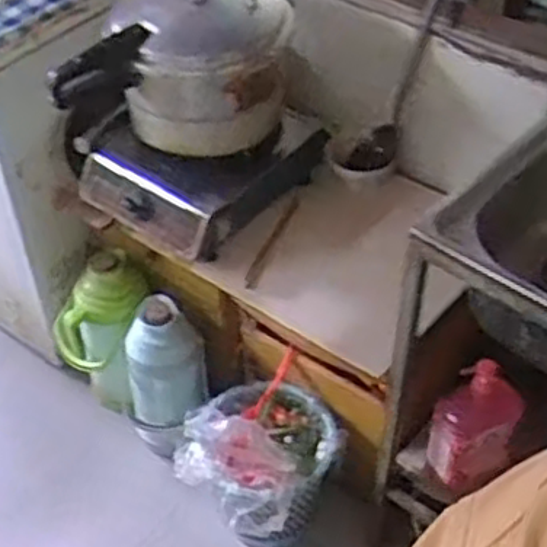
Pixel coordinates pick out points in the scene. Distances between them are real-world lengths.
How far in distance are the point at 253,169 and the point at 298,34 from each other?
258 millimetres

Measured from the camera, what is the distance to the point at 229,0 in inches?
59.82

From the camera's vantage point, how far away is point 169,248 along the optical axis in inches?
62.30

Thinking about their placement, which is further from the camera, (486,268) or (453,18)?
(453,18)

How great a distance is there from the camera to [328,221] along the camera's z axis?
1717 mm

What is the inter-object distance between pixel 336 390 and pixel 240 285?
0.274 meters

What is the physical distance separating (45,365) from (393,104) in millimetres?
1000

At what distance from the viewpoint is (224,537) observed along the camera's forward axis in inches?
73.83

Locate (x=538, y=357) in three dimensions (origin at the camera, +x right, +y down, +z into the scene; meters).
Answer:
(0.363, 0.115, 1.213)

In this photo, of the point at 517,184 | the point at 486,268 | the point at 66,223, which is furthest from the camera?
the point at 66,223

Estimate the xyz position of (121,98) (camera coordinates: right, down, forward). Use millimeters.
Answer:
(-256, -294, 1508)

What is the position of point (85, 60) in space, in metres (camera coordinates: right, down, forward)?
(-0.296, -0.334, 1.407)

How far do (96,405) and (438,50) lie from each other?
42.62 inches

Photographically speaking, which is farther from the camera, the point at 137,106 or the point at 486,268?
the point at 137,106

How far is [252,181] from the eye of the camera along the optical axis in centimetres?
169.9

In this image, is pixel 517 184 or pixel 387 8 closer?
pixel 517 184

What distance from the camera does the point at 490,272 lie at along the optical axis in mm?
1125

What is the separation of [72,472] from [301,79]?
0.996 m

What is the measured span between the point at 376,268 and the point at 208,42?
52.3 cm

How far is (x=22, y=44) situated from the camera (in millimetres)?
1511

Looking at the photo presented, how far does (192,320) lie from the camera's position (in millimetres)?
1807

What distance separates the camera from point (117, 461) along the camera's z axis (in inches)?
78.18

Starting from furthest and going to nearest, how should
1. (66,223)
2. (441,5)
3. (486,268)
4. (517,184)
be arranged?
(66,223)
(441,5)
(517,184)
(486,268)
